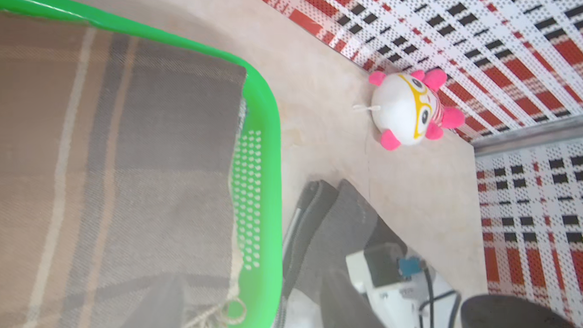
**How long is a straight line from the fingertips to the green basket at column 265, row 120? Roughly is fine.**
234 millimetres

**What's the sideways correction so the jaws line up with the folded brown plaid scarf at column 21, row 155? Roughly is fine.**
Left 159 millimetres

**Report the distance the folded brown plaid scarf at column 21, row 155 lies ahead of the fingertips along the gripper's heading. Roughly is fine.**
108 millimetres

